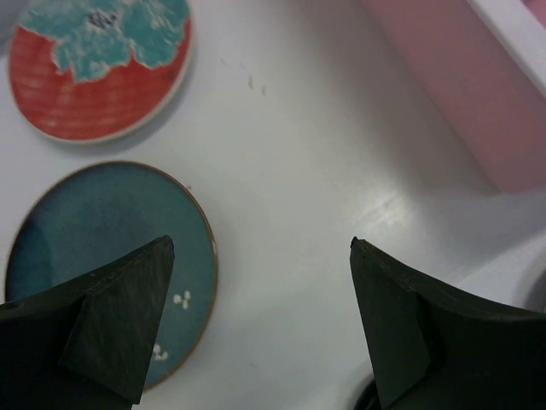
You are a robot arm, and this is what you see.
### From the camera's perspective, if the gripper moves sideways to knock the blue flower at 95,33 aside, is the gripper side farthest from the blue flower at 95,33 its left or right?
right

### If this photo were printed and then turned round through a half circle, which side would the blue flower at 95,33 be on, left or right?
right

